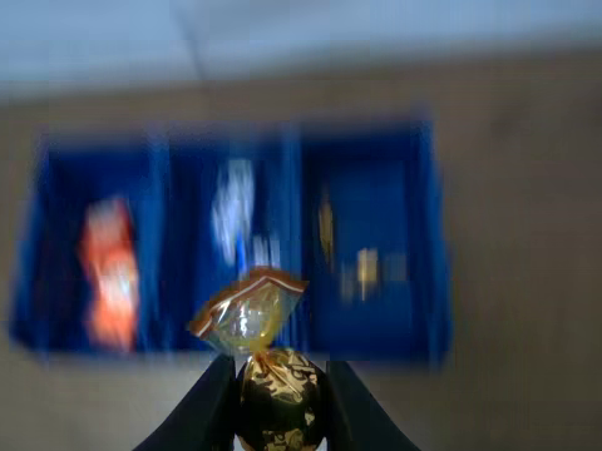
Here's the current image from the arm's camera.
estimated depth of the point at (477, 406) (m) = 0.31
real distance the point at (453, 264) to the point at (504, 331) (m) = 0.06
3D dist the point at (507, 110) to the point at (156, 315) (m) = 0.35
the point at (79, 385) ↔ the point at (477, 406) distance (m) = 0.32
the point at (156, 315) distance to camera (m) = 0.27
camera-to-point at (79, 385) distance (m) = 0.34
the point at (33, 362) observed depth (m) = 0.35
